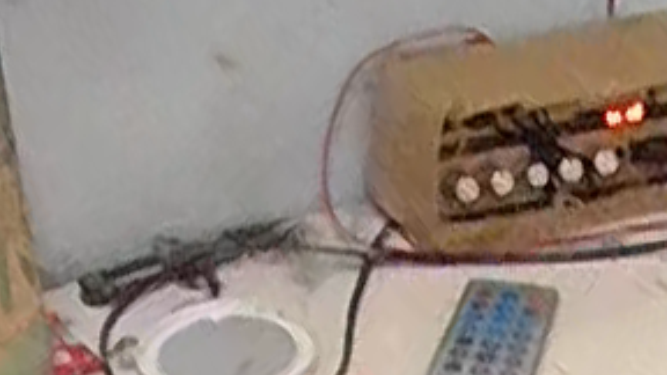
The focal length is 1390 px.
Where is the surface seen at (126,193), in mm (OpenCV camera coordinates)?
(-95, 3, 630)

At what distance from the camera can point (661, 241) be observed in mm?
656

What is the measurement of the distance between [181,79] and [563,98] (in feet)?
0.591

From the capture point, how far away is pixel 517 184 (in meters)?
0.653

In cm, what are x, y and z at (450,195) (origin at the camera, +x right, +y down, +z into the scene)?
(5.4, 0.4, 64.2)

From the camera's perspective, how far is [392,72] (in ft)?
2.214

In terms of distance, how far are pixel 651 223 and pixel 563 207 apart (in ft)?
0.142

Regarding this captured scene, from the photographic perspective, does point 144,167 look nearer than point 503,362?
No

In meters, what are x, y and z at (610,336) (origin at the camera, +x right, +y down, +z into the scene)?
(0.112, 0.060, 0.572)

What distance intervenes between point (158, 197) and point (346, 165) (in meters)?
0.096

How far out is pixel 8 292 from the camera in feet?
1.631

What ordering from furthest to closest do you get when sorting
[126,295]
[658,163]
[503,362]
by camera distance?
[658,163] > [126,295] > [503,362]

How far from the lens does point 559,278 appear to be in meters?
0.618

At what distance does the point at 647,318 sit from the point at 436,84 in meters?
0.152

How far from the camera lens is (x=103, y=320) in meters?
0.598

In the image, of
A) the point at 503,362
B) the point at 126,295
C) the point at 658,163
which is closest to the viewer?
the point at 503,362

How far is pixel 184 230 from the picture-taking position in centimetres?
64.7

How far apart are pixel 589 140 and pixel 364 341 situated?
0.165 m

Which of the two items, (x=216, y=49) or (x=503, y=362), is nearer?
(x=503, y=362)

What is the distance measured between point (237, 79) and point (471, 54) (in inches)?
4.57

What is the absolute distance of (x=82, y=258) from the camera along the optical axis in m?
0.617

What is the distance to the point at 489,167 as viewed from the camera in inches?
25.40

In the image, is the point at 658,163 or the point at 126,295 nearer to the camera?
the point at 126,295
